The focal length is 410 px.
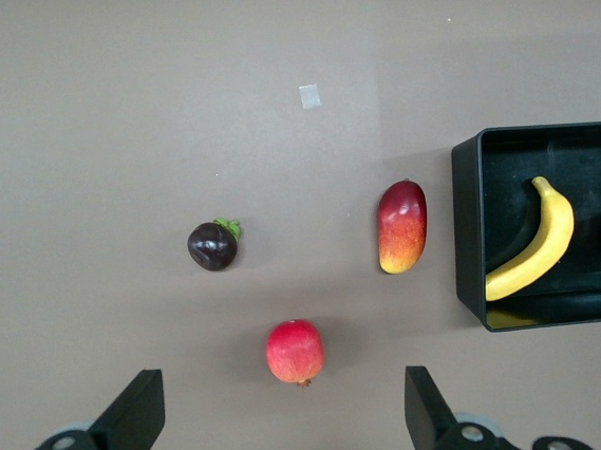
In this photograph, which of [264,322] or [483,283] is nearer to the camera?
[483,283]

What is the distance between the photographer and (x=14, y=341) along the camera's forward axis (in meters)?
0.562

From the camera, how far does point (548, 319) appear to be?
494 millimetres

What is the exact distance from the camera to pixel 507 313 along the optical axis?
52.8cm

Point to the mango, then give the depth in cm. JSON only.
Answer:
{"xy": [402, 226], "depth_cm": 51.0}

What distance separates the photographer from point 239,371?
0.576m

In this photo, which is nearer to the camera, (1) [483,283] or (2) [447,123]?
(1) [483,283]

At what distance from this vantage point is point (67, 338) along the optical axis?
564 mm

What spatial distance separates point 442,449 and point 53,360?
611mm

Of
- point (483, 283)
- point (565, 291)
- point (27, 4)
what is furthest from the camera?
point (565, 291)

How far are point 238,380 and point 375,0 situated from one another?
55.0 cm

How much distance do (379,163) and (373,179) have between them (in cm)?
2.3

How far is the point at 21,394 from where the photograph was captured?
56.9cm

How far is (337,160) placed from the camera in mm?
551

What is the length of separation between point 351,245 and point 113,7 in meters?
0.436

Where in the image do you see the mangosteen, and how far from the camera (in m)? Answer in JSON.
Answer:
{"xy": [213, 245], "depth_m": 0.501}

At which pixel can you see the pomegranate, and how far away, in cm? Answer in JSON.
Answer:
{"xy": [295, 350], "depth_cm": 50.4}

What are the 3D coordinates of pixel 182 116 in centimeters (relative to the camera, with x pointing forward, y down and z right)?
(53.9, -14.2, -15.5)

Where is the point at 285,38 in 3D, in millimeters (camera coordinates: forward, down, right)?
(533, -244, -19)

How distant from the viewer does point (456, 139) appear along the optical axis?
1.822 ft
